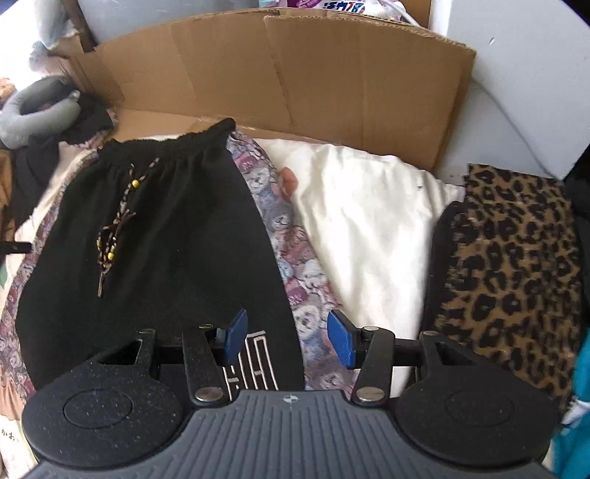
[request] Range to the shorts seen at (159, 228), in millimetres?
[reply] 321 millimetres
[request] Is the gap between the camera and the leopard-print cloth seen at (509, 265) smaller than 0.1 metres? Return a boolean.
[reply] False
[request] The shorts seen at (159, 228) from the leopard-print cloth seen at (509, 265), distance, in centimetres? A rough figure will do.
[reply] 39 centimetres
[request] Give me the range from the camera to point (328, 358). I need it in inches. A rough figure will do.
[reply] 10 inches
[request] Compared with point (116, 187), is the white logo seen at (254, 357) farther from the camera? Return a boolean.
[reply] False
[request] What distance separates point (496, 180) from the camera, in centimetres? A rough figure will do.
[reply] 25 centimetres
